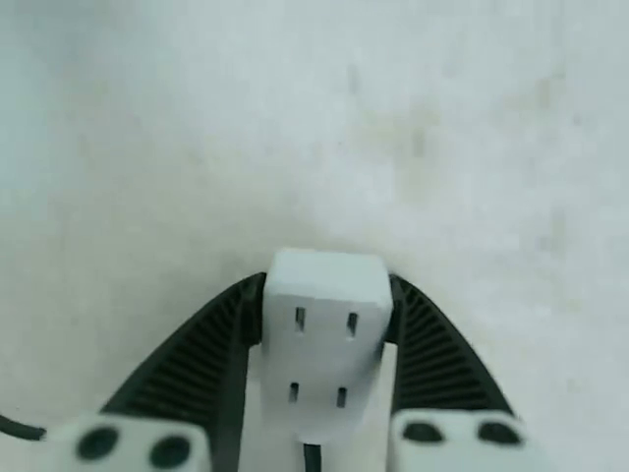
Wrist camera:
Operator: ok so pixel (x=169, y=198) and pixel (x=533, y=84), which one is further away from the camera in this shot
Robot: Pixel (x=169, y=198).
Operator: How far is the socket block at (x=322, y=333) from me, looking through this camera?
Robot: 12.0 centimetres.
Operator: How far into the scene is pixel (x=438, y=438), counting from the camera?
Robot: 7.8 centimetres.
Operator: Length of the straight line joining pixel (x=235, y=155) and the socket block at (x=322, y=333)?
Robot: 5.8 centimetres.
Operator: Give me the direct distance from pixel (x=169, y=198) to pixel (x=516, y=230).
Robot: 10.4 centimetres.
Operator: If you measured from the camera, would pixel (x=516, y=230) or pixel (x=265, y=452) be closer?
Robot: Pixel (x=516, y=230).
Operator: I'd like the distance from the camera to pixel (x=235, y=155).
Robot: 13.3 centimetres.
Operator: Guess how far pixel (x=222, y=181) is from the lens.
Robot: 13.7 centimetres.
